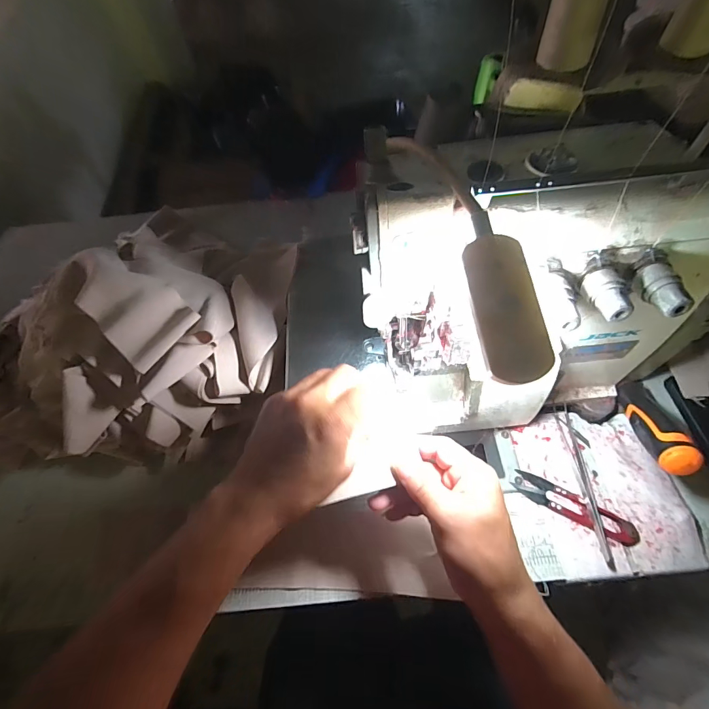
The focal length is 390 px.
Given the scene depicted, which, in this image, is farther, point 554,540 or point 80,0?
point 80,0

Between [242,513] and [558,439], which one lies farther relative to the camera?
[558,439]

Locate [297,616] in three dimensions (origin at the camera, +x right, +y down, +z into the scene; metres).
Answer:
(-0.070, 0.319, 0.468)

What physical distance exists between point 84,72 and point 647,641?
247.6 cm

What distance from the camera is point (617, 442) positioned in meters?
0.371

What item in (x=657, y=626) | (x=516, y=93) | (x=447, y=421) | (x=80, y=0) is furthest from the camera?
(x=80, y=0)

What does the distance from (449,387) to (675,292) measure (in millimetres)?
167

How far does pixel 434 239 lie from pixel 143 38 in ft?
7.599

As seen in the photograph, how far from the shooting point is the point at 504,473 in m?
0.370

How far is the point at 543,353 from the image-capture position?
0.619 ft

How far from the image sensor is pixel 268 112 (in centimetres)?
162.7

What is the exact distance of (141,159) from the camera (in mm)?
1547

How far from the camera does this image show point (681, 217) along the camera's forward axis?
0.230 m

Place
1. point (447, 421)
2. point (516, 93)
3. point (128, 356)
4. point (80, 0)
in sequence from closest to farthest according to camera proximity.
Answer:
point (516, 93) < point (128, 356) < point (447, 421) < point (80, 0)

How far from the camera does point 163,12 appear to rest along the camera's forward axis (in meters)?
1.801

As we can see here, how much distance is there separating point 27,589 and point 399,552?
341 mm

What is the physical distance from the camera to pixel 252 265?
0.380 metres

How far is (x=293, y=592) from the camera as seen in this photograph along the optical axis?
1.099 ft

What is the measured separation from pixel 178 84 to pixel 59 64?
0.566m

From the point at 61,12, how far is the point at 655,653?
8.060ft

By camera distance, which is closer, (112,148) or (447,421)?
(447,421)

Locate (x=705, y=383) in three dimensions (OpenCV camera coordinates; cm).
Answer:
(34.3, 2.8, 37.7)

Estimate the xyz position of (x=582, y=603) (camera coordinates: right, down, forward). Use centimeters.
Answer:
(28.6, 31.2, 48.4)
